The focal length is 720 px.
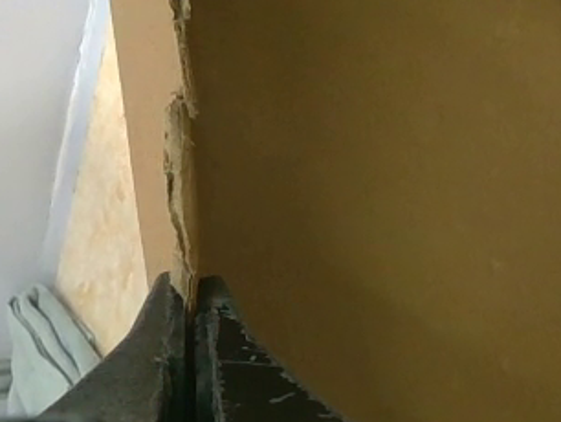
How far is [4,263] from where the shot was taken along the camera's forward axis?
72.9 cm

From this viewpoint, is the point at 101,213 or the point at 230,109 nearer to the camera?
the point at 230,109

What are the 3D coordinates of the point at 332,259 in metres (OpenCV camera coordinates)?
(0.015, 0.014, 0.214)

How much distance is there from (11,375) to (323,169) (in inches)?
24.90

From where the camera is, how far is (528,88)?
25.9 centimetres

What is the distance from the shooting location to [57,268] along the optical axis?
72.6 cm

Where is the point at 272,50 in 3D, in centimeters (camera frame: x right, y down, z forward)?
(-0.3, -4.9, 21.8)

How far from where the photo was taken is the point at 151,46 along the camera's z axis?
0.151 m

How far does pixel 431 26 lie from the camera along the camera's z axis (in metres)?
0.245

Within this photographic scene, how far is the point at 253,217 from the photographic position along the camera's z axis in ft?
0.674

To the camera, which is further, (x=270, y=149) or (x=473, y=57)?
(x=473, y=57)

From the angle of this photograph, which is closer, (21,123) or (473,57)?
(473,57)

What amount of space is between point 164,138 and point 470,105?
0.135 m

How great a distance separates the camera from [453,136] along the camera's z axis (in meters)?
0.241

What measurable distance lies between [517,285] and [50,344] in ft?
1.716

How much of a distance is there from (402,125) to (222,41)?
6.4cm

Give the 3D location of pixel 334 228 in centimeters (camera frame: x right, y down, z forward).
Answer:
(1.5, 0.5, 21.6)

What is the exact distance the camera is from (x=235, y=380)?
91mm

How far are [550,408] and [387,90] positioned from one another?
114mm

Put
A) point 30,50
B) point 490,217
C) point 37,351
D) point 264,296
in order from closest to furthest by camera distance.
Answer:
point 264,296 → point 490,217 → point 30,50 → point 37,351

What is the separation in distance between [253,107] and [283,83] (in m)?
0.013

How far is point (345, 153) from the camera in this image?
0.729 feet

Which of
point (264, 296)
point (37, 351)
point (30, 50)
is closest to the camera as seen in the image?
point (264, 296)
